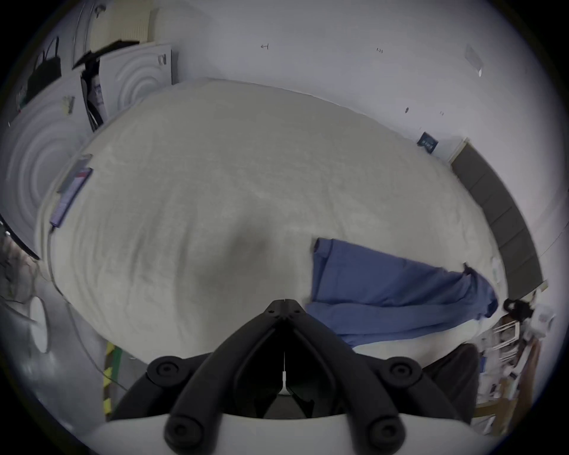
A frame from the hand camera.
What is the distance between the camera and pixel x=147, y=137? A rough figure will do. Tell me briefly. 28 cm or so.
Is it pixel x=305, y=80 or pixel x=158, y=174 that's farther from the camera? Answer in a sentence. That's pixel x=305, y=80.
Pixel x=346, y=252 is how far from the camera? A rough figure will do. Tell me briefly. Somewhere near 23 cm.
